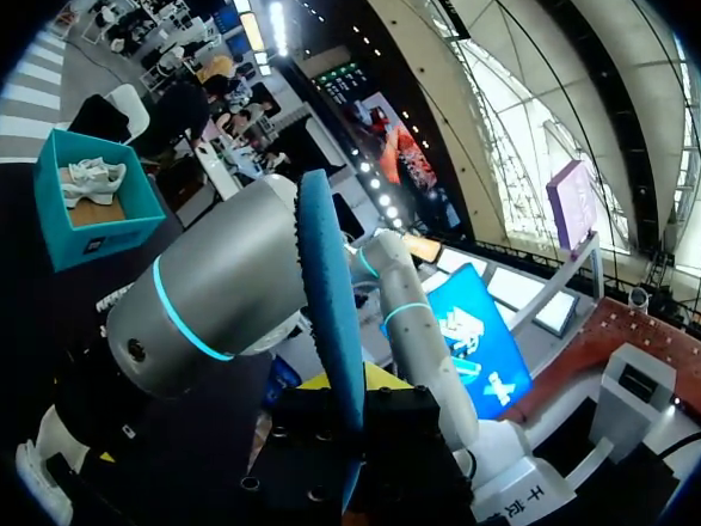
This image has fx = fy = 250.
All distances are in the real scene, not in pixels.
how far apart the spot at 494,279 and the spot at 174,316
Reply in plain English.
Answer: I'd say 4.17 m.
depth from camera for the spot at 498,275
Reply in plain English.
Answer: It's about 3.53 m away.
What is the Euclidean distance between the spot at 436,205 and the spot at 498,275? Reply in plain English.
Answer: Estimated: 3.34 m.
Need depth of the spot at 542,242 from the camera. Reply in plain English.
Answer: Close to 4.34 m.
